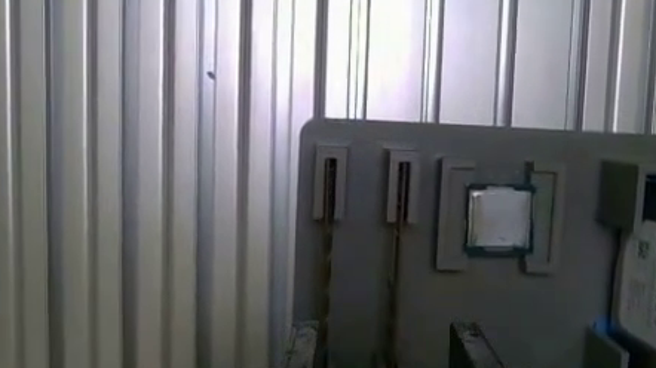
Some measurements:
Operator: Range to the square silver processor chip? Round it. Reply in plain English.
Robot: It's roughly 30 cm from the lens.
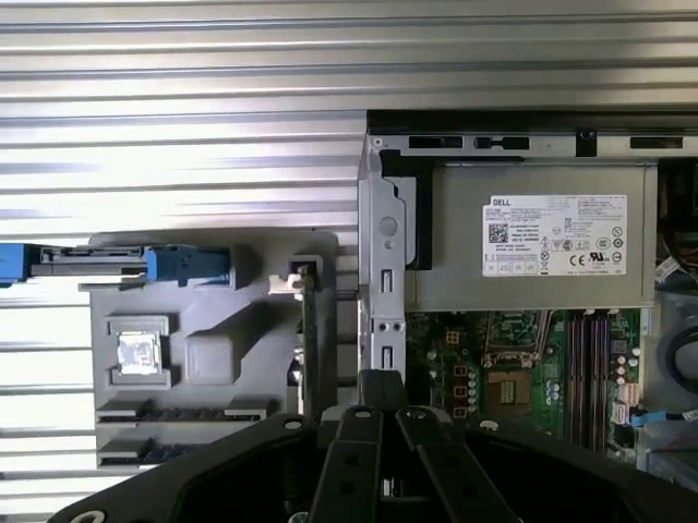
Operator: Range to the square silver processor chip near (139, 353)? Round it. Reply in plain English.
Robot: It's roughly 37 cm from the lens.
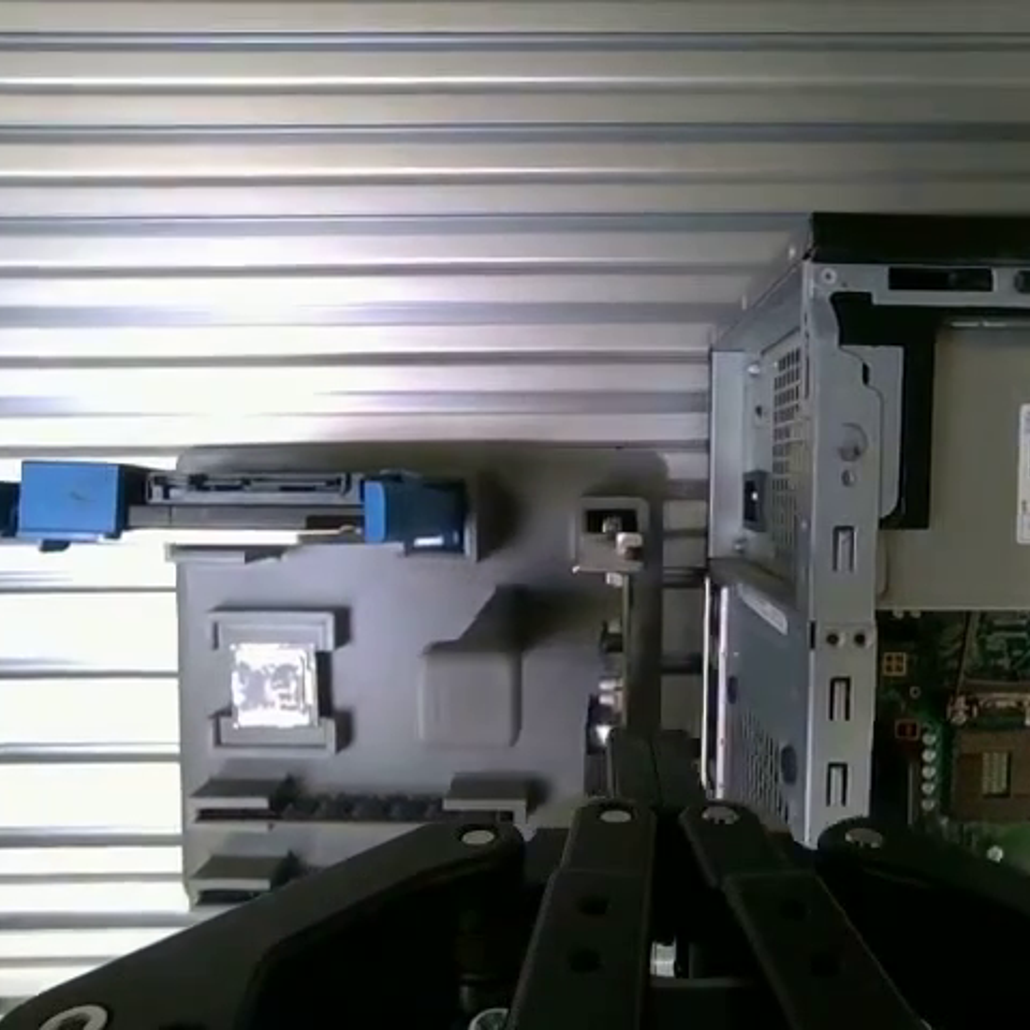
Operator: Range to the square silver processor chip? Round it. Reply in plain English.
Robot: It's roughly 37 cm from the lens.
